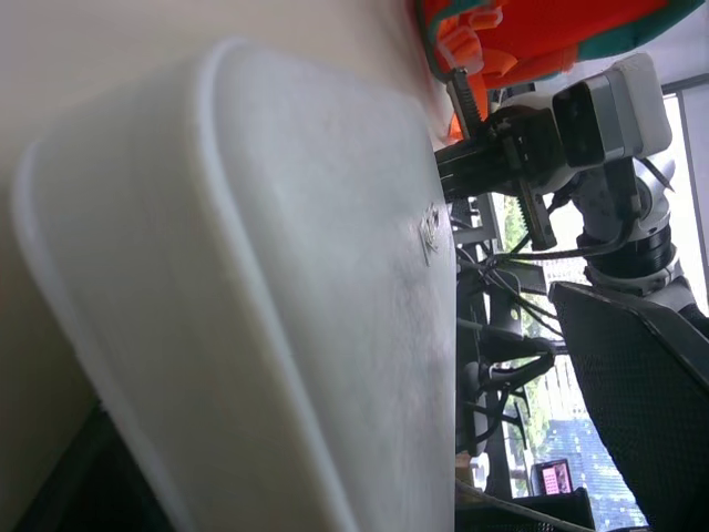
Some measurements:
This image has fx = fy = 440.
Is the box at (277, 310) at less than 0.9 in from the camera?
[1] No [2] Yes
1
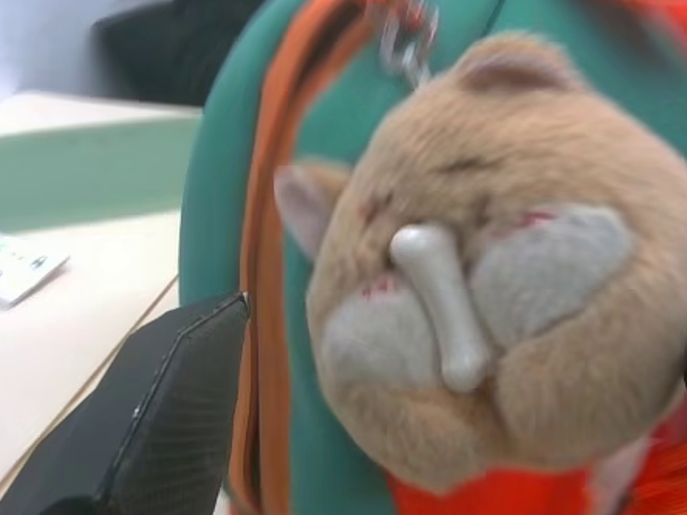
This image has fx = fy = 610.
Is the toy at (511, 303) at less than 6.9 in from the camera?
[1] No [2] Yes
2
